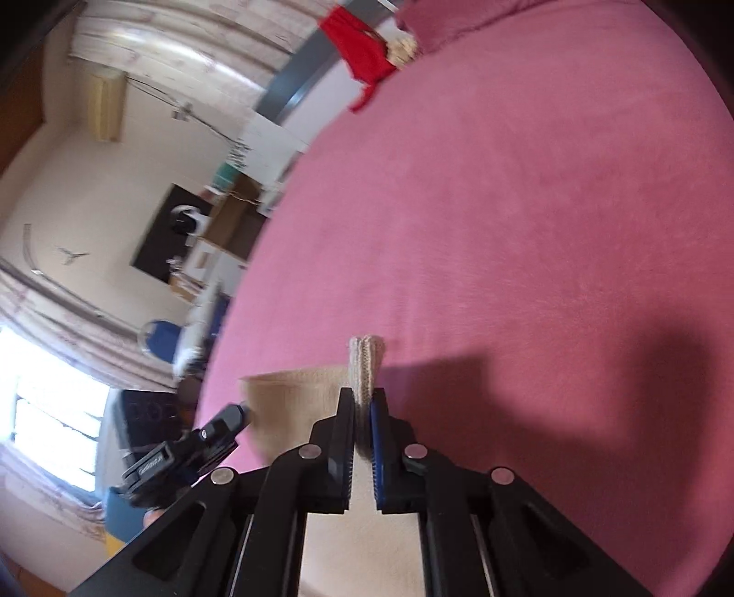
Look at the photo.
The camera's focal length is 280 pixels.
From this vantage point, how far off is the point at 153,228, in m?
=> Roughly 1.69 metres.
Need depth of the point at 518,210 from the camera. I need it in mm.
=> Depth: 208 millimetres.
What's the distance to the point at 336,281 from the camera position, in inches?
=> 16 inches, roughly.
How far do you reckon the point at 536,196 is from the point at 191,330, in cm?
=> Around 138 centimetres, point to point.
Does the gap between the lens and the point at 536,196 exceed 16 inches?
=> no
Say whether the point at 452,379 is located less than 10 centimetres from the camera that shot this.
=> no
